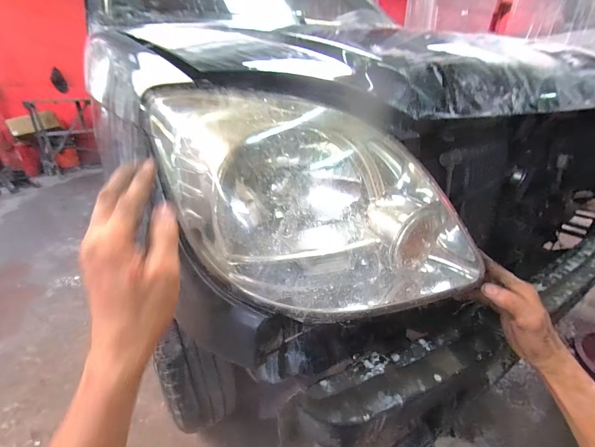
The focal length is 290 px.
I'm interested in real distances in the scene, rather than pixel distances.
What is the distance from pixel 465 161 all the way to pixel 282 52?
36.7 centimetres

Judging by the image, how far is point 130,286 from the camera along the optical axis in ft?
0.701

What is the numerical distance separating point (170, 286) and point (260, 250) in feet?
0.290

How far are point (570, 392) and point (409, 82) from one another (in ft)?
1.309

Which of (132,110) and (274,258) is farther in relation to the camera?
(132,110)

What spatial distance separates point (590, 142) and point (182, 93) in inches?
40.01

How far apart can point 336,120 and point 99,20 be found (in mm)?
944

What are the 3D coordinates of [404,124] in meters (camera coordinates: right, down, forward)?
(0.128, -0.118, 0.347)

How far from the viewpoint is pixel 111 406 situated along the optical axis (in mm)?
215

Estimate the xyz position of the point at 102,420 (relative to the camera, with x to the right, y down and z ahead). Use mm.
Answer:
(-141, 143, 211)

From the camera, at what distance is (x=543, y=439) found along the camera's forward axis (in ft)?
2.733

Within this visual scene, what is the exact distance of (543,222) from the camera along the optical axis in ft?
2.842

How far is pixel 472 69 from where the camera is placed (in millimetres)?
378

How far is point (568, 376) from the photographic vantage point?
33.3 centimetres

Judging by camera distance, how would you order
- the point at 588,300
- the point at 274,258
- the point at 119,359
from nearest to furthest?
the point at 119,359 < the point at 274,258 < the point at 588,300

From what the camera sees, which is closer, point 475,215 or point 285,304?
point 285,304

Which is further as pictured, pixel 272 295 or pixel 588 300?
pixel 588 300

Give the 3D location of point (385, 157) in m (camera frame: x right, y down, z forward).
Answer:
(0.107, -0.081, 0.357)

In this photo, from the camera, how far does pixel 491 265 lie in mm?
387

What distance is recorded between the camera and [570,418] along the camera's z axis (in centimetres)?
33.0

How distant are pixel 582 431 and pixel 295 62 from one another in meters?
0.534

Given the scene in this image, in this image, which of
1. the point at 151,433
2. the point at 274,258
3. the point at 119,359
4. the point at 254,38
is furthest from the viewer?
the point at 151,433

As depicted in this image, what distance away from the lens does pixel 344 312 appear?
306 mm
